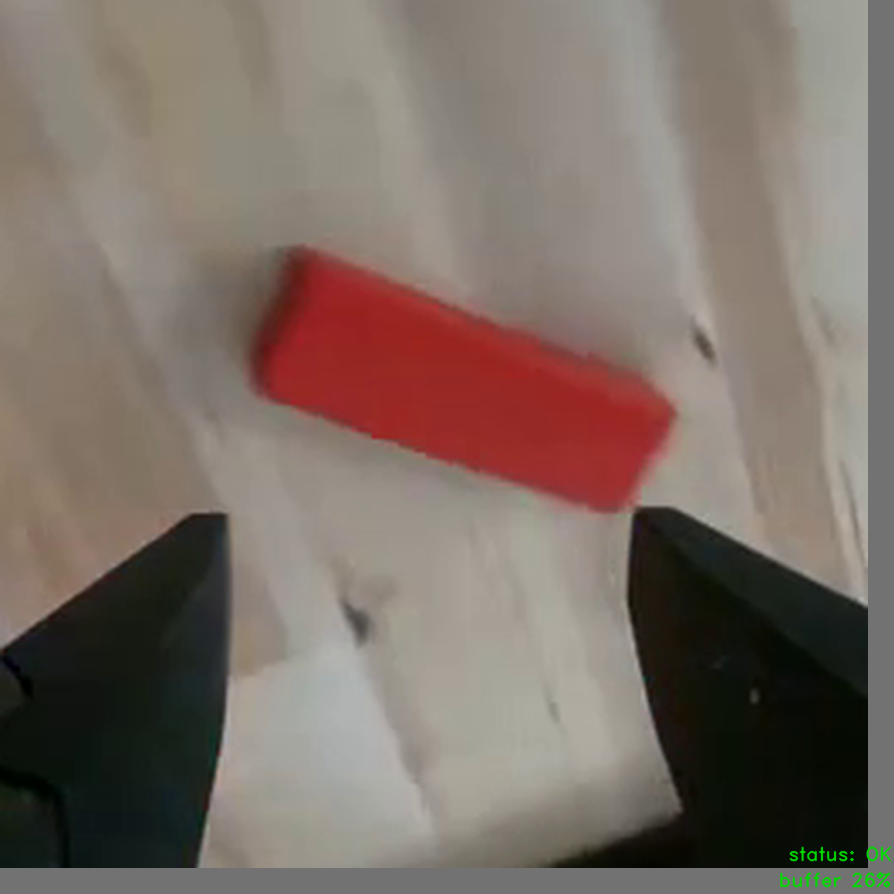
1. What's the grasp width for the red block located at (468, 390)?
0.027 metres.
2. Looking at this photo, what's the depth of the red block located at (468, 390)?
0.197 metres.
